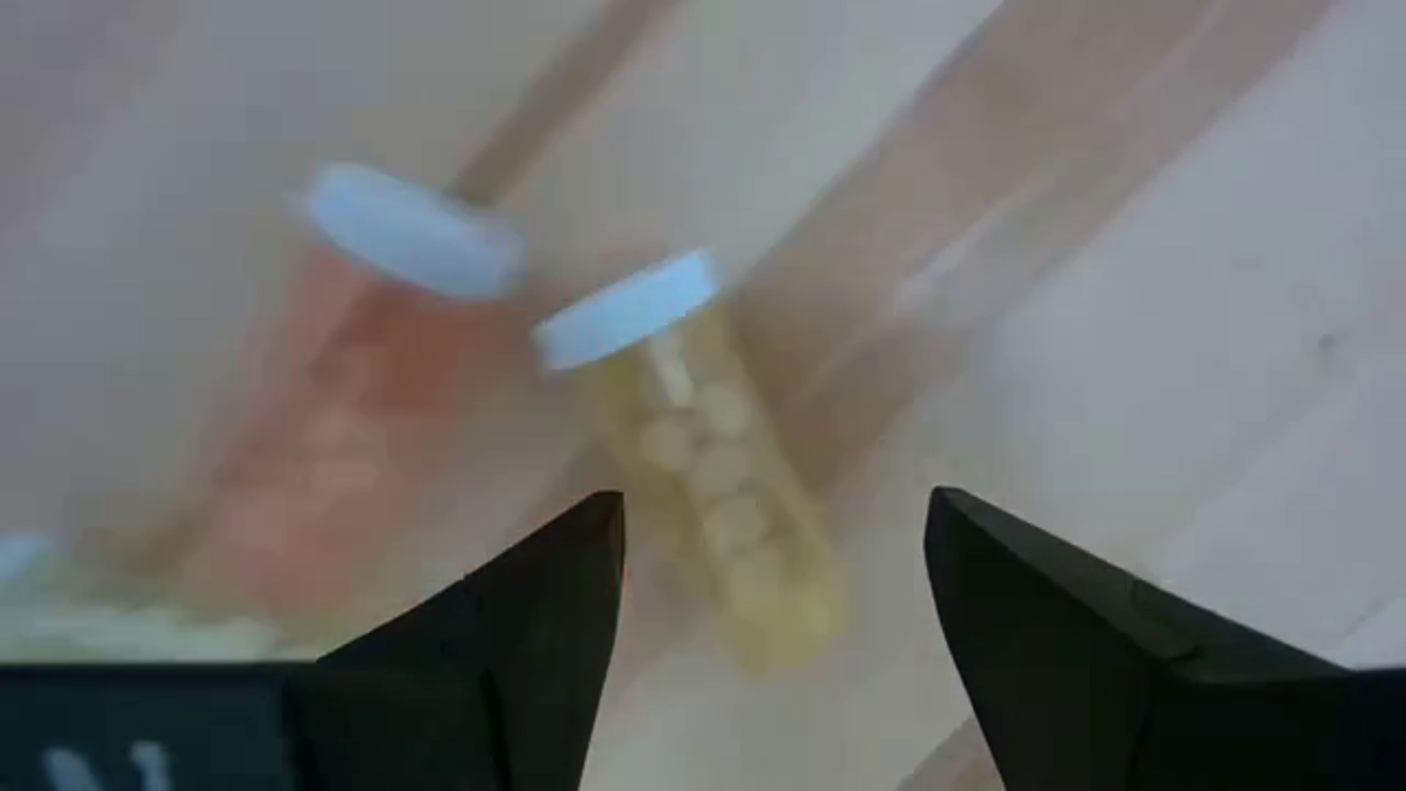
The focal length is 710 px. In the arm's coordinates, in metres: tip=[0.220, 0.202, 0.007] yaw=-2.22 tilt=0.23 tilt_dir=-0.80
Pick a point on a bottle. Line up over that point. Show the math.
Bottle: pixel (642, 339)
Going straight down, the gripper lands at: (773, 503)
Offset right in the image ~ -0.022 m
Offset up in the image ~ 0.027 m
Image right, in the arm's axes = (cos(yaw), sin(yaw)) = (cos(-2.22), sin(-2.22)) = (-0.605, -0.797)
Image up, in the arm's axes = (-sin(yaw), cos(yaw)) = (0.797, -0.605)
Move = offset right * image right + offset up * image up = -0.022 * (-0.605, -0.797) + 0.027 * (0.797, -0.605) = (0.035, 0.001) m
Target = tip + move = (0.220, 0.202) + (0.035, 0.001) = (0.255, 0.203) m
Distance to move = sqrt(0.035**2 + 0.001**2) = 0.035 m
Lined up before moving (within 0.02 m)? 0.035 >= 0.02, so no
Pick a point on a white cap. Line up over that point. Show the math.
White cap: pixel (442, 244)
Going straight down, the gripper lands at: (773, 503)
Offset right in the image ~ -0.053 m
Offset up in the image ~ 0.042 m
Image right, in the arm's axes = (cos(yaw), sin(yaw)) = (cos(-2.22), sin(-2.22)) = (-0.605, -0.797)
Image up, in the arm's axes = (-sin(yaw), cos(yaw)) = (0.797, -0.605)
Move = offset right * image right + offset up * image up = -0.053 * (-0.605, -0.797) + 0.042 * (0.797, -0.605) = (0.066, 0.017) m
Target = tip + move = (0.220, 0.202) + (0.066, 0.017) = (0.286, 0.219) m
Distance to move = sqrt(0.066**2 + 0.017**2) = 0.068 m
Lined up before moving (within 0.02 m)? 0.068 >= 0.02, so no
